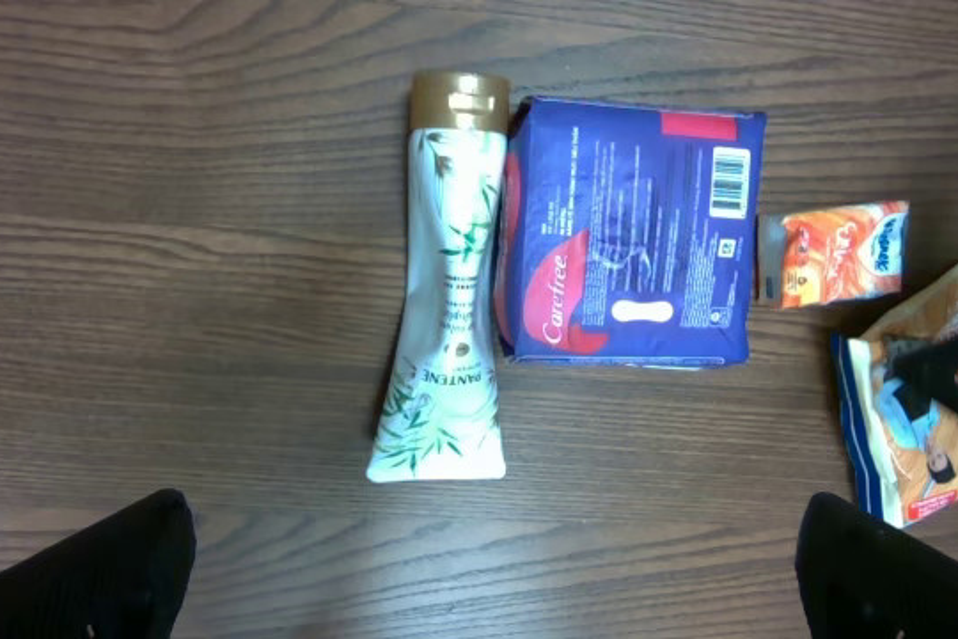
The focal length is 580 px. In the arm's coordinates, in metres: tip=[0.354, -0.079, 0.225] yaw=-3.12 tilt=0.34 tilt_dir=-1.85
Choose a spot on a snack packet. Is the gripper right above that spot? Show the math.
Snack packet: at (831, 251)
Going straight down, the gripper lands at: (444, 340)
Offset right in the picture ≈ 0.207 m
Offset up in the picture ≈ 0.045 m
Picture right, in the arm's axes = (cos(yaw), sin(yaw)) = (cos(-3.12), sin(-3.12)) = (-1.000, -0.022)
Picture up, in the arm's axes = (-sin(yaw), cos(yaw)) = (0.022, -1.000)
Move = offset right · picture right + offset up · picture up = 0.207 · (-1.000, -0.022) + 0.045 · (0.022, -1.000) = (-0.206, -0.050) m
New position = tip + move = (0.354, -0.079) + (-0.206, -0.050) = (0.148, -0.129) m
Length of the move = √((-0.206)² + (-0.050)²) = 0.212 m
Lined up (within 0.02 m)? 0.212 ≥ 0.02, so no
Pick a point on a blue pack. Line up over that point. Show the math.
Blue pack: at (625, 238)
Going straight down, the gripper lands at: (444, 340)
Offset right in the picture ≈ 0.082 m
Offset up in the picture ≈ 0.049 m
Picture right, in the arm's axes = (cos(yaw), sin(yaw)) = (cos(-3.12), sin(-3.12)) = (-1.000, -0.022)
Picture up, in the arm's axes = (-sin(yaw), cos(yaw)) = (0.022, -1.000)
Move = offset right · picture right + offset up · picture up = 0.082 · (-1.000, -0.022) + 0.049 · (0.022, -1.000) = (-0.081, -0.051) m
New position = tip + move = (0.354, -0.079) + (-0.081, -0.051) = (0.273, -0.130) m
Length of the move = √((-0.081)² + (-0.051)²) = 0.096 m
Lined up already (within 0.02 m)? 0.096 ≥ 0.02, so no
